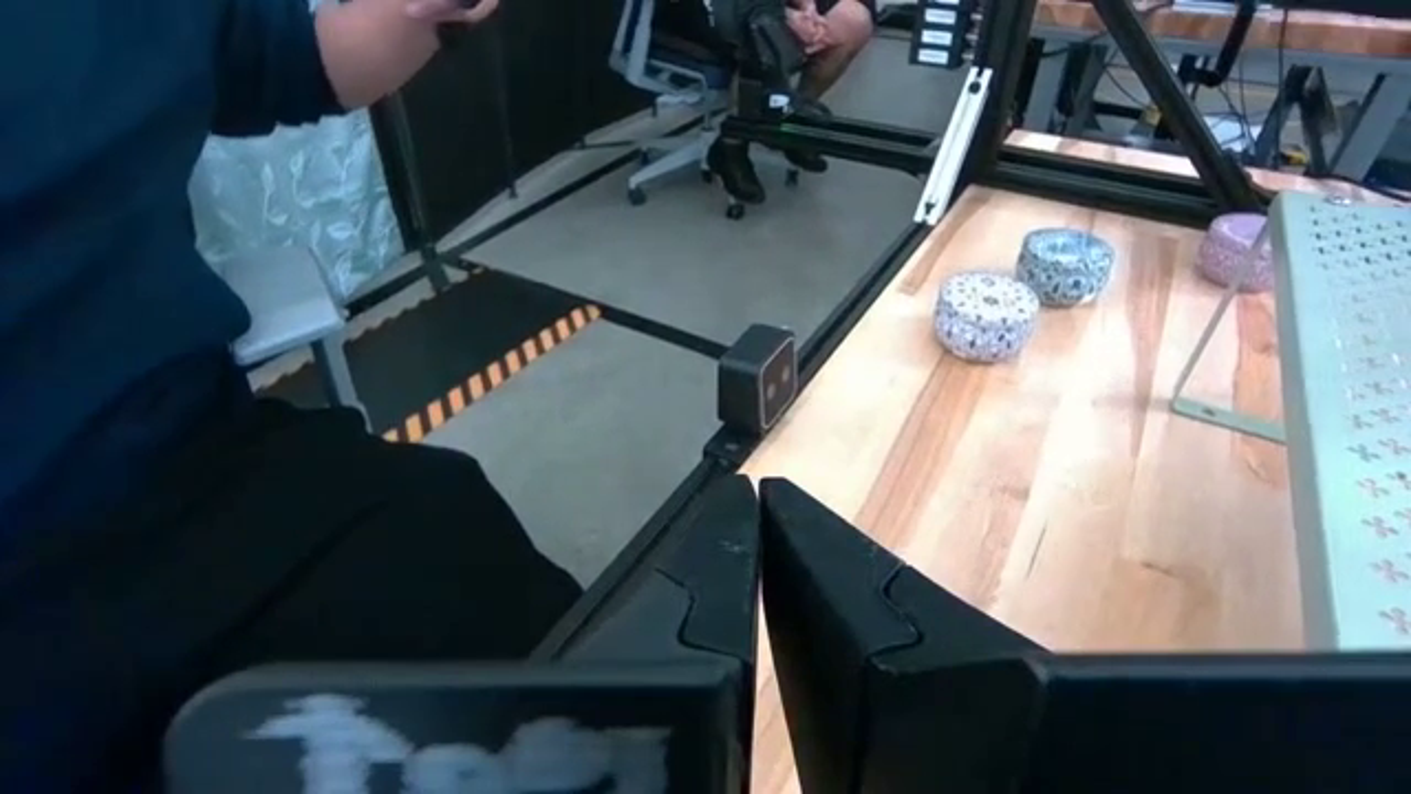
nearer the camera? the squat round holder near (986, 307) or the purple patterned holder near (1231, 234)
the squat round holder
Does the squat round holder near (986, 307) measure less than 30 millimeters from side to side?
no
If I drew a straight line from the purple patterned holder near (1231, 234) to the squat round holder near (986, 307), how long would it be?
241 millimeters
